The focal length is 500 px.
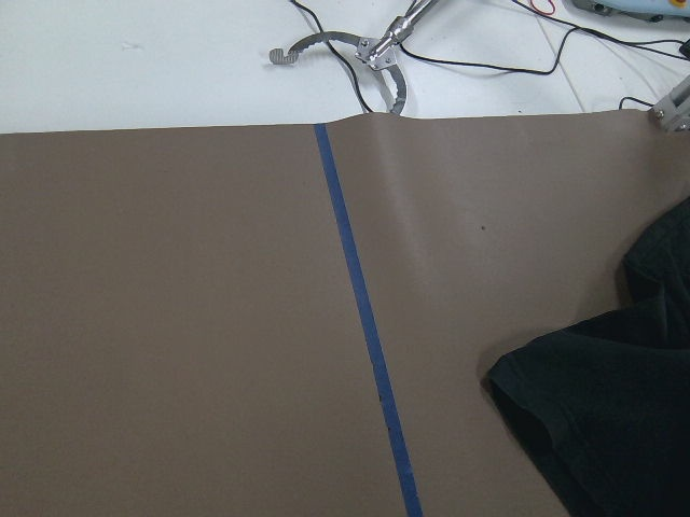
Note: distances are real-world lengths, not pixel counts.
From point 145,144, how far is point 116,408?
0.20 metres

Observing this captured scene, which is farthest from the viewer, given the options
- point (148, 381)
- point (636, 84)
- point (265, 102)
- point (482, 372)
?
point (636, 84)

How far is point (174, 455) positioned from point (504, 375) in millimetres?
230

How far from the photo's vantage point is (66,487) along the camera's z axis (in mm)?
286

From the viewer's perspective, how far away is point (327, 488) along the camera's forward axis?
0.32 meters

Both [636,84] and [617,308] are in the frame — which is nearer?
[617,308]

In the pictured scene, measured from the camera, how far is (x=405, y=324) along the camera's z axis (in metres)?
0.37

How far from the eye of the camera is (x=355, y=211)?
40.4cm

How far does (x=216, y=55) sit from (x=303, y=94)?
0.11 metres

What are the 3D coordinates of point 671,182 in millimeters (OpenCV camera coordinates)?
(325, -79, 499)

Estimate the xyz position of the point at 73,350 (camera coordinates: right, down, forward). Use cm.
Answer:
(-17.2, 5.7, 31.7)

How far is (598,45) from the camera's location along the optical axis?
2.436 feet

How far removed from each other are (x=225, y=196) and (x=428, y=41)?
1.387 feet

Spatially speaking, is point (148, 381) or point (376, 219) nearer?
point (148, 381)

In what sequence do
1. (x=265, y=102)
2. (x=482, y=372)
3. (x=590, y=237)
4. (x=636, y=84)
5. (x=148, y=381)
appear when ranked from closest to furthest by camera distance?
(x=148, y=381), (x=482, y=372), (x=590, y=237), (x=265, y=102), (x=636, y=84)

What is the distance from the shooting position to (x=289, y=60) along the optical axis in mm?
584

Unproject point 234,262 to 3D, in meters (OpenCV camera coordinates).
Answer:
(-0.081, 0.001, 0.364)

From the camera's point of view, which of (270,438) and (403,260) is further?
(403,260)

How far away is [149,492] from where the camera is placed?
11.57 inches

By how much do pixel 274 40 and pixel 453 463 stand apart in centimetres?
50.9

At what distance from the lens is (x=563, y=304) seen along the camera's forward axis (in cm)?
41.5

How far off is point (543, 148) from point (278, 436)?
14.04 inches

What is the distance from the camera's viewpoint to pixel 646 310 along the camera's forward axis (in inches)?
16.01
